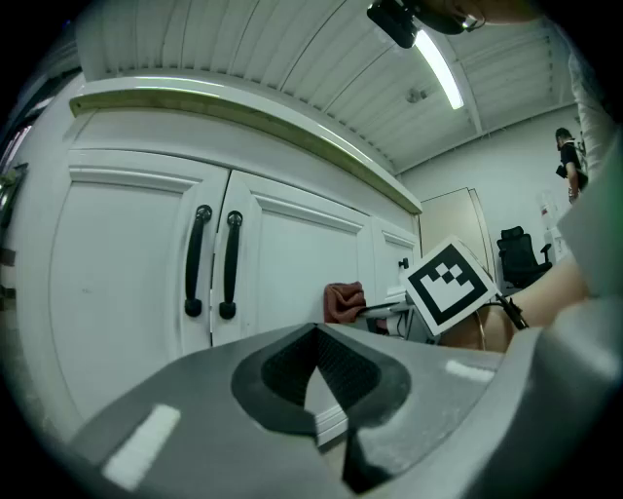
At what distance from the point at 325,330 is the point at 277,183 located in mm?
199

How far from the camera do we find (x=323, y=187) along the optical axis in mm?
255

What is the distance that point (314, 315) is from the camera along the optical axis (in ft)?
0.684

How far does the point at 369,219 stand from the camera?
0.316 metres

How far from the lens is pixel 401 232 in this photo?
1.294 ft

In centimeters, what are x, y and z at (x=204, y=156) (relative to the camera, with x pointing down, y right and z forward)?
(-12.5, -14.2, 14.9)

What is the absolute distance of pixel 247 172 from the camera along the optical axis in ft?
0.600

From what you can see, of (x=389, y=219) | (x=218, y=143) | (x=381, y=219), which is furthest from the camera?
(x=389, y=219)

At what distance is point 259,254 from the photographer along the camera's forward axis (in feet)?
0.587

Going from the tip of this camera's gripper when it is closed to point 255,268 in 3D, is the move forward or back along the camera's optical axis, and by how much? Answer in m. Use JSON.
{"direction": "forward", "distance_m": 0.062}

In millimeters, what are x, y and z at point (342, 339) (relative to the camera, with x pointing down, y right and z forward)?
(55, 18, 82)

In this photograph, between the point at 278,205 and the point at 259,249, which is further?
the point at 278,205

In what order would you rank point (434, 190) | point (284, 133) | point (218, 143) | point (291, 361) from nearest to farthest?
point (291, 361), point (218, 143), point (284, 133), point (434, 190)

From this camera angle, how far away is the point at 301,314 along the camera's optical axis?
0.197 m

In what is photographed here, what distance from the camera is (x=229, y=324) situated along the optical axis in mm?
142

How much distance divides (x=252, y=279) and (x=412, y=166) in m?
3.497

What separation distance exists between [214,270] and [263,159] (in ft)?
0.566

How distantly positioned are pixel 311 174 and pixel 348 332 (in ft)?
0.810

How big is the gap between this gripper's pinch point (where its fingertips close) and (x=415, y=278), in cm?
9.1

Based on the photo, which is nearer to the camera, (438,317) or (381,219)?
(438,317)

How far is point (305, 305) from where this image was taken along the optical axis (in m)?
0.202

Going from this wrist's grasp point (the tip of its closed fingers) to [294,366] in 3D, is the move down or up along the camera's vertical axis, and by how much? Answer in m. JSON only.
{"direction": "down", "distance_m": 0.018}

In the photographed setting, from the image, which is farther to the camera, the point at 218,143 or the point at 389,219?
the point at 389,219

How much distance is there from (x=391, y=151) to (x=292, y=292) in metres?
3.254

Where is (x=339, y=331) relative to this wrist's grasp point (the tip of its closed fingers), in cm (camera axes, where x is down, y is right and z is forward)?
(0.3, 1.0, -1.7)

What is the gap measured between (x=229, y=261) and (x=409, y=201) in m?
0.531

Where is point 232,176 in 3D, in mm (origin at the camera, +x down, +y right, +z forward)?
(-98, -106, 169)
